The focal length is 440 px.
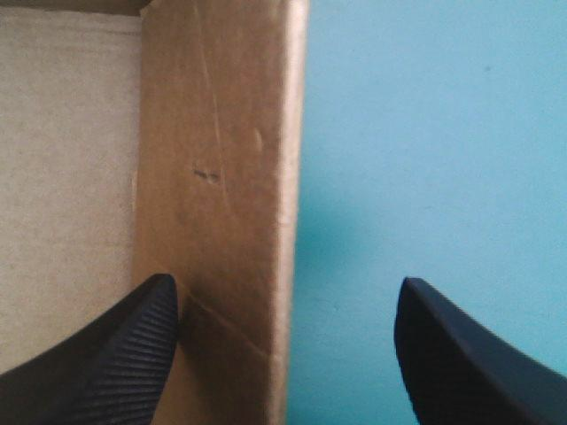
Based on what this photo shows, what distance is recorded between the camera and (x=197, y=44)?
115mm

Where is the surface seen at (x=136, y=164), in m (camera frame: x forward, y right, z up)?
(0.180, -0.060, 0.011)

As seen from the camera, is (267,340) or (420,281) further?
(420,281)

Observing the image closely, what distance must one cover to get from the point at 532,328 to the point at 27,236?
8.63 inches

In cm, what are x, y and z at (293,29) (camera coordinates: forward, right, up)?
(7.9, 0.2, 2.9)

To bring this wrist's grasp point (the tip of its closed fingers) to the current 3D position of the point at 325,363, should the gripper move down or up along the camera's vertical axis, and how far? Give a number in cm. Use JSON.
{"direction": "down", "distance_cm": 4.3}

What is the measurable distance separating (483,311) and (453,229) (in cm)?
3.9

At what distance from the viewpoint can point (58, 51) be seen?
17.4 centimetres

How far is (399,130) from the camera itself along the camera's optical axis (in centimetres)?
18.5

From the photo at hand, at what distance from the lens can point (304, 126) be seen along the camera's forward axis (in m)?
0.18

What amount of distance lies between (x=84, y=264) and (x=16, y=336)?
4.2 cm

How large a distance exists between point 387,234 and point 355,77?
0.222ft

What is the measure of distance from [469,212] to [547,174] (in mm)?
37

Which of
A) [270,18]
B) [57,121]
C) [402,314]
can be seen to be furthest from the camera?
[57,121]

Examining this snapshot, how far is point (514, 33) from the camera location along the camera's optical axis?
0.18 metres

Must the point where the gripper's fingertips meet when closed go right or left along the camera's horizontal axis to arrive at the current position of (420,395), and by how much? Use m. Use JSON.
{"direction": "right", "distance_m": 0.031}

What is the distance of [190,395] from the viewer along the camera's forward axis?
0.12 metres

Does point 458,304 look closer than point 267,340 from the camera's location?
No

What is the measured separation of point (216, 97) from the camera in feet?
0.34

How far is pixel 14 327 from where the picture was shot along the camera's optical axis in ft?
0.60

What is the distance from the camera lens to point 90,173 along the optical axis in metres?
0.18

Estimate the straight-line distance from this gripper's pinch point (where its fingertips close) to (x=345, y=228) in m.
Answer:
0.07

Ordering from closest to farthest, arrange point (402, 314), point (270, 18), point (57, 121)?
point (270, 18)
point (402, 314)
point (57, 121)

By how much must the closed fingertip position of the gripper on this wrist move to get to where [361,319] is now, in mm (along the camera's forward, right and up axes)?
(68, 33, -23)

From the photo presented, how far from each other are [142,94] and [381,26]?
3.96 inches

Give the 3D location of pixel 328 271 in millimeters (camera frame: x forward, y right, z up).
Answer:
(189, 20, -34)

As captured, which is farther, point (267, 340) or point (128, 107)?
point (128, 107)
